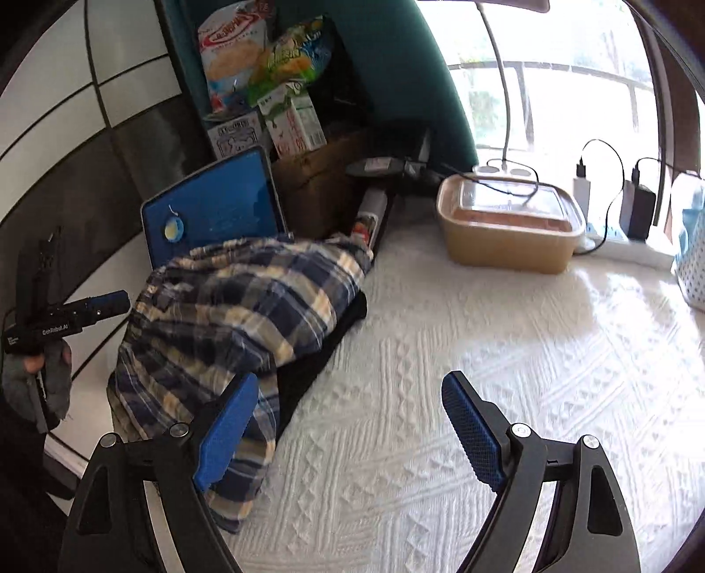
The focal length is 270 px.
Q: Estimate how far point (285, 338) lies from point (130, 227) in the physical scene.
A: approximately 48.6 cm
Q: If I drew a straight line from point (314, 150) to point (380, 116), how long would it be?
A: approximately 10.9 cm
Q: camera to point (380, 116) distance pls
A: approximately 31.7 cm
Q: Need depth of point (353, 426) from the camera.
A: approximately 17.4 cm
